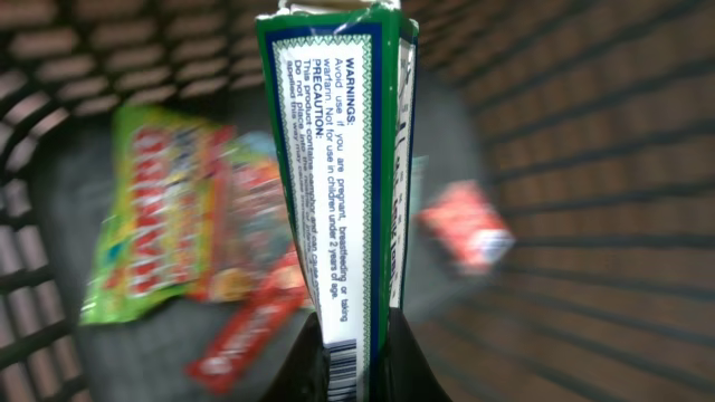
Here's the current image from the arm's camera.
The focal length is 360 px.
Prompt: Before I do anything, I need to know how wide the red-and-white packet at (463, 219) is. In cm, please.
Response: 7.9 cm

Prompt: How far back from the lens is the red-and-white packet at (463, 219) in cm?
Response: 33.1 cm

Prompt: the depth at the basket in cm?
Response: 25.6 cm

